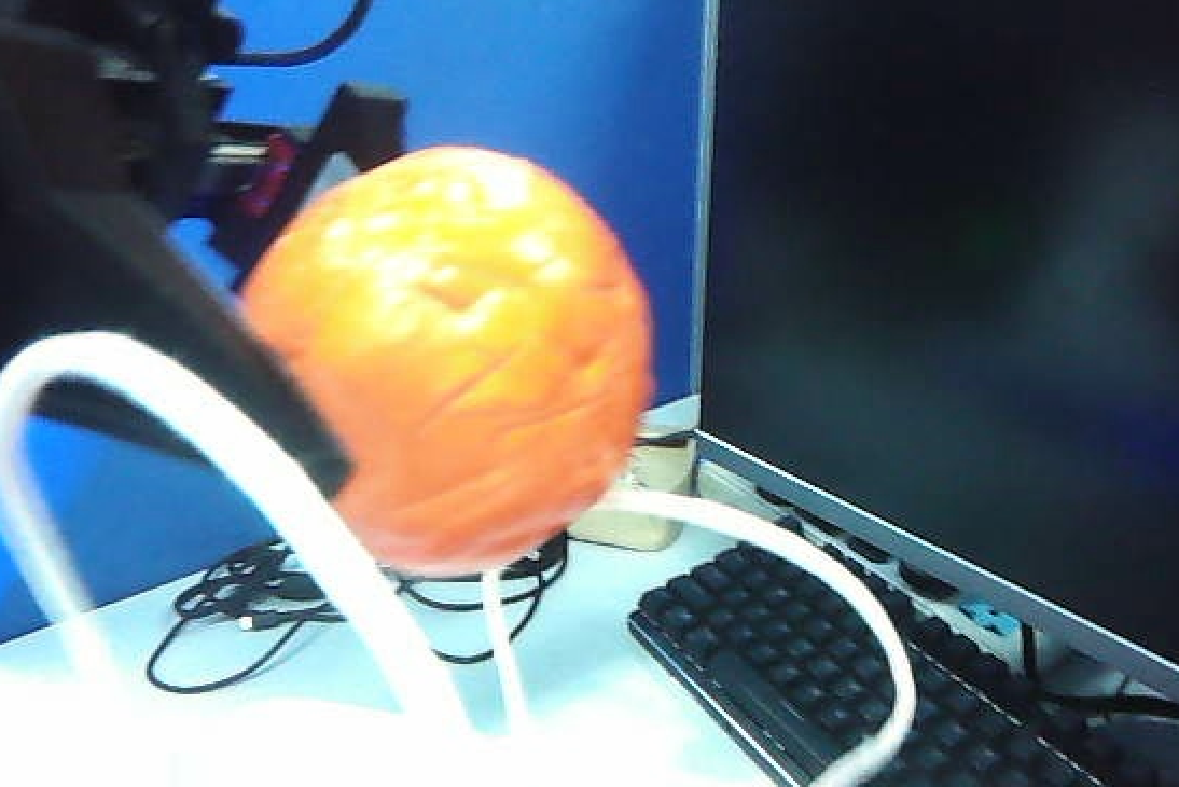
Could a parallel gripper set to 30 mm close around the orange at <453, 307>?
No.
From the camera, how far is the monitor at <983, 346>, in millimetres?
409
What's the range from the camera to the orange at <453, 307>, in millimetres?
154
